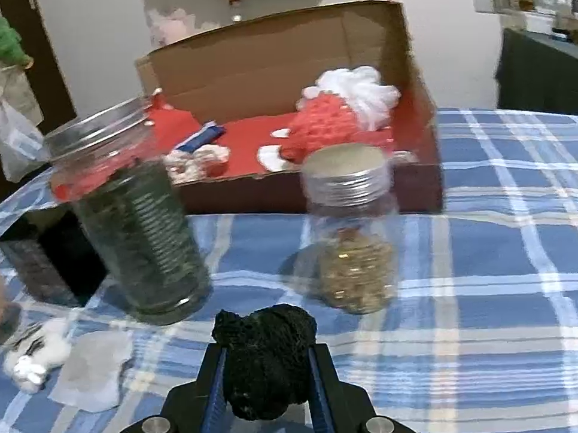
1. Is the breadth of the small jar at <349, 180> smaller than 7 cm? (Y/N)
Y
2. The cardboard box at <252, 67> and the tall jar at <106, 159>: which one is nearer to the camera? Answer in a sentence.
Pretty sure it's the tall jar.
